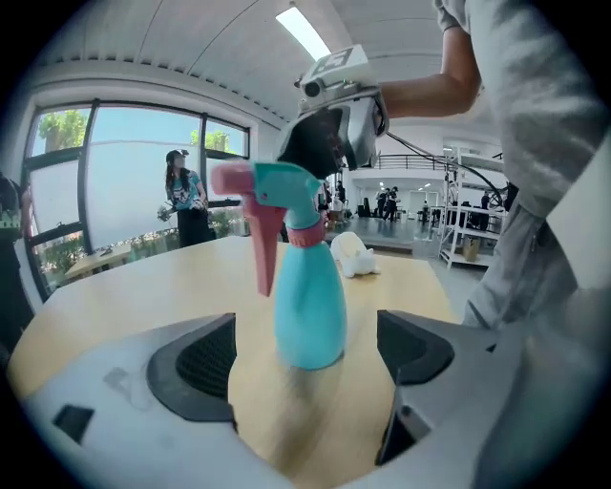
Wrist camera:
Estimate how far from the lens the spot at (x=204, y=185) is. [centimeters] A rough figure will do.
approximately 192cm
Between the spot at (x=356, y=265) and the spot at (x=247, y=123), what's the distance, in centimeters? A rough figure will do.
approximately 322cm
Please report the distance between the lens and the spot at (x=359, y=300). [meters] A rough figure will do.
approximately 0.27m
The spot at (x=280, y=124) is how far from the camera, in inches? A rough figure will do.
approximately 102in
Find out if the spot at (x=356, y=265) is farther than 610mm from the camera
no
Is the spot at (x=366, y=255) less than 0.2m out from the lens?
no
